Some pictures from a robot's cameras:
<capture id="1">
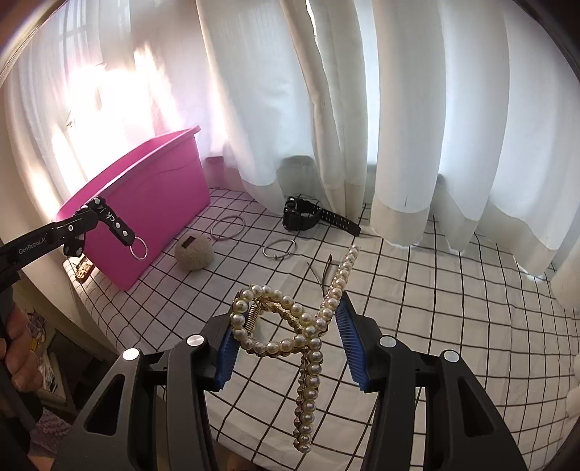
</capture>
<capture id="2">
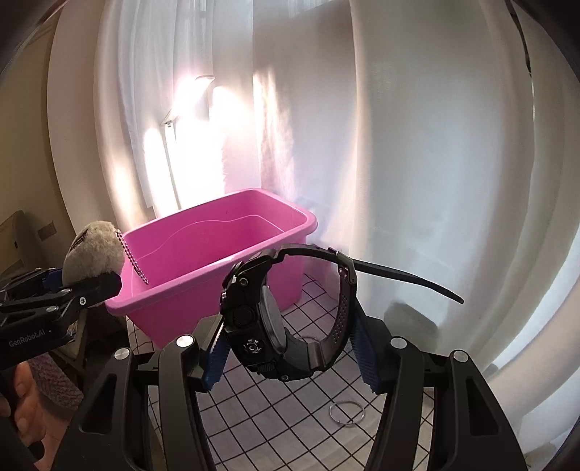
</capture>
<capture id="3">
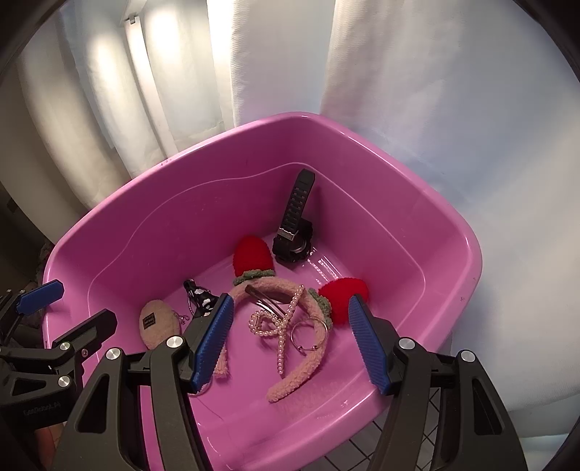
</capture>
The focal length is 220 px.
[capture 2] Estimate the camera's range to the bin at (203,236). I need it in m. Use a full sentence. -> The bin at (203,236) sits 0.492 meters from the camera.
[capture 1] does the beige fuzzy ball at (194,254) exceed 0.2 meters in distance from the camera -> Yes
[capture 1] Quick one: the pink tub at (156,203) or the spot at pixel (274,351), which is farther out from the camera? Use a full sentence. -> Of the spot at pixel (274,351) and the pink tub at (156,203), the more remote from the camera is the pink tub at (156,203).
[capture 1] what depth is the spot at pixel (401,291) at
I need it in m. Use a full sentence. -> From the lens, the spot at pixel (401,291) is about 0.272 meters away.
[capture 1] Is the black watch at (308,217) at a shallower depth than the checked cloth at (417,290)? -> No
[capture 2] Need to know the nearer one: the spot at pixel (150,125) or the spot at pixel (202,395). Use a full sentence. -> Of the spot at pixel (150,125) and the spot at pixel (202,395), the one in front from the camera's view is the spot at pixel (202,395).
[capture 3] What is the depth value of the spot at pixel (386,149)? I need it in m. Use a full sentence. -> The depth of the spot at pixel (386,149) is 0.187 meters.
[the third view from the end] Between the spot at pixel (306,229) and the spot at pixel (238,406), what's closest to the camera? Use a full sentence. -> The nearer to the camera, of the spot at pixel (306,229) and the spot at pixel (238,406), is the spot at pixel (238,406).
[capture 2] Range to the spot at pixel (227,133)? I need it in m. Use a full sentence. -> The depth of the spot at pixel (227,133) is 0.424 meters.
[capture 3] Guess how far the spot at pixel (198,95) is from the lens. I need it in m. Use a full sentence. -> The spot at pixel (198,95) has a depth from the camera of 0.345 meters.
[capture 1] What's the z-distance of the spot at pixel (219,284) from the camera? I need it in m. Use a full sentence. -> As far as I can tell, the spot at pixel (219,284) is 0.324 meters from the camera.
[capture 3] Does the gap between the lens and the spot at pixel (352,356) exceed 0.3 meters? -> No
